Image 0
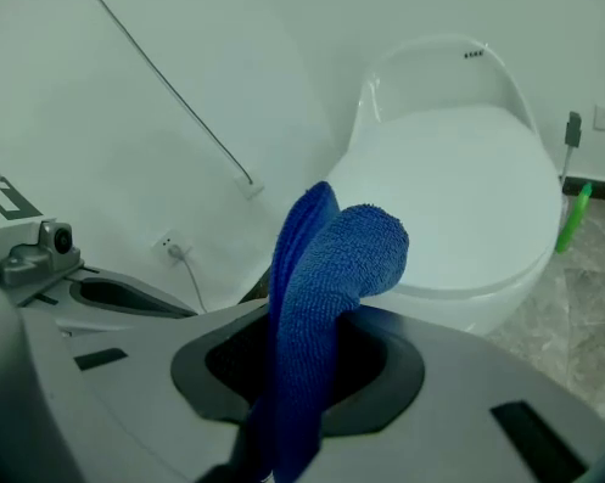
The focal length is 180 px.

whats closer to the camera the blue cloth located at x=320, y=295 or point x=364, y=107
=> blue cloth located at x=320, y=295
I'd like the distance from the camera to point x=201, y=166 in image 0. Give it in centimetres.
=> 51
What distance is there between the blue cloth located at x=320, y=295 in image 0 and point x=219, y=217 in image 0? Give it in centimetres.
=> 60
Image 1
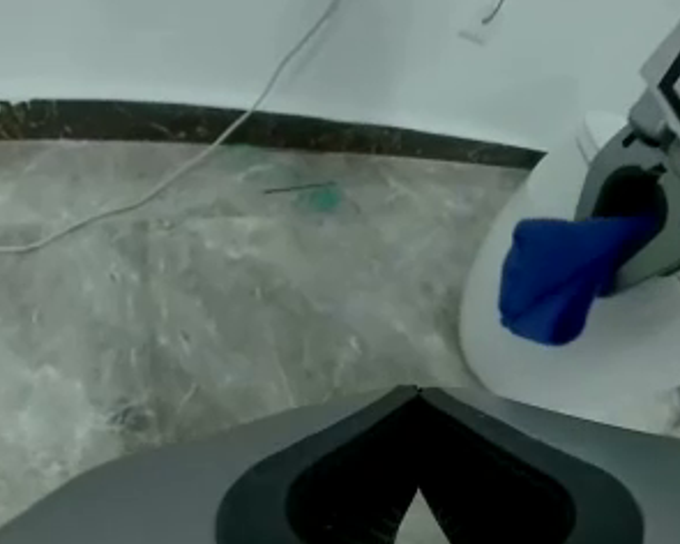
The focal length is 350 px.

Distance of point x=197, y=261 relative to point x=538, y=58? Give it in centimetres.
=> 94
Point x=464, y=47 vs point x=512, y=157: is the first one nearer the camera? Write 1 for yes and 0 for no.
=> 1
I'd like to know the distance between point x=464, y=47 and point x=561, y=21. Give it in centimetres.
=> 29
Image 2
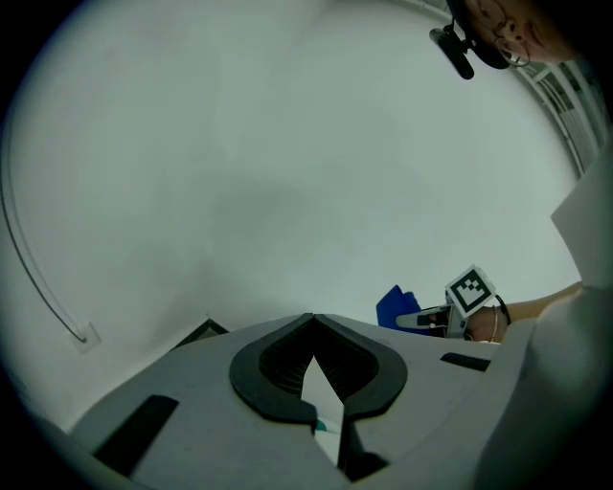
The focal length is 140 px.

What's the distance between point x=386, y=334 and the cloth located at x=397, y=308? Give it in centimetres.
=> 26
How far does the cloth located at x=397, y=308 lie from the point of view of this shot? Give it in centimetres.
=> 27
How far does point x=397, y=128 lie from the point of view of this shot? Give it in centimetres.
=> 35
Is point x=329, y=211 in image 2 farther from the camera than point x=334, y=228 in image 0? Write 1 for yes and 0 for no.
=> 1
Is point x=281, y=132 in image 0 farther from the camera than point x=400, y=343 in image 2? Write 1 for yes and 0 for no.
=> 1
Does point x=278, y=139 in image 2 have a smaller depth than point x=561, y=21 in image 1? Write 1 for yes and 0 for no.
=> 1
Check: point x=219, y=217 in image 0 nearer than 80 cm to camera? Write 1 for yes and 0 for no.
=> 1
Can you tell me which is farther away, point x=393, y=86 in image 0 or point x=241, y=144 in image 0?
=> point x=241, y=144 in image 0
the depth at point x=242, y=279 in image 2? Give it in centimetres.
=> 58
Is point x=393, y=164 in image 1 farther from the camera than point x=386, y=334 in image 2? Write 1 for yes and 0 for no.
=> 1
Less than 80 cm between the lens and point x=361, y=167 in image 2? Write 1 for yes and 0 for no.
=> 1
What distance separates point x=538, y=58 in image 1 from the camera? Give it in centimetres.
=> 71
